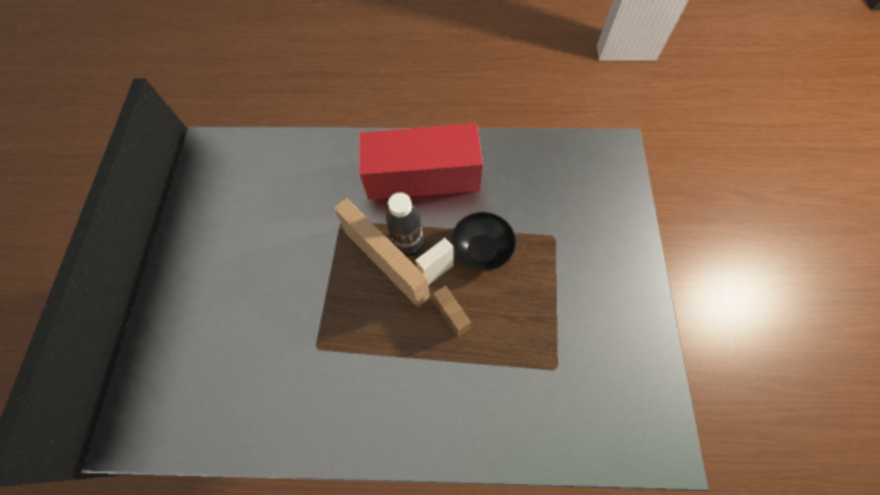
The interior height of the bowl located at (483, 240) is 0.029 meters.
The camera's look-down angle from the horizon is 66°.
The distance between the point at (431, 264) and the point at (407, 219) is 0.072 meters.
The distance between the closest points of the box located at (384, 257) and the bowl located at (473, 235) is 0.065 meters.
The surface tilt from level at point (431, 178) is 90°.
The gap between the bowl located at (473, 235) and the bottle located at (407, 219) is 0.045 meters.
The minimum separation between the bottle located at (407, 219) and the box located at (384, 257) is 0.013 meters.
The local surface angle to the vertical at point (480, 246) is 90°.
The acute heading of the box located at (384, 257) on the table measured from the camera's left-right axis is 46°.
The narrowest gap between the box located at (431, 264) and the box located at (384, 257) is 0.007 meters.
